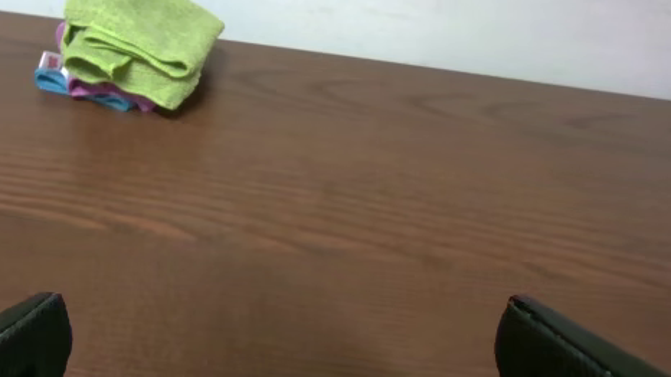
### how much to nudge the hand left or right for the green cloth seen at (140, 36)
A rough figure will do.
12 cm left

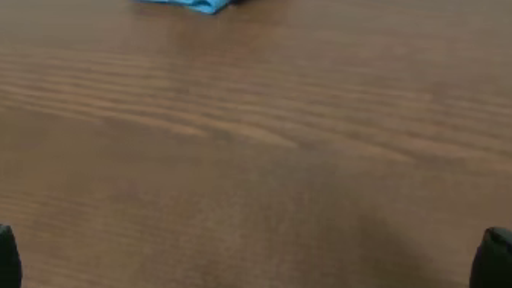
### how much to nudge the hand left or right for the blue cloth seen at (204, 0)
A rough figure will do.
3 cm left

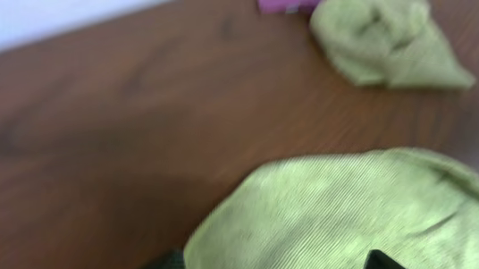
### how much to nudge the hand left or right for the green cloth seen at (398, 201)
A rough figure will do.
11 cm right

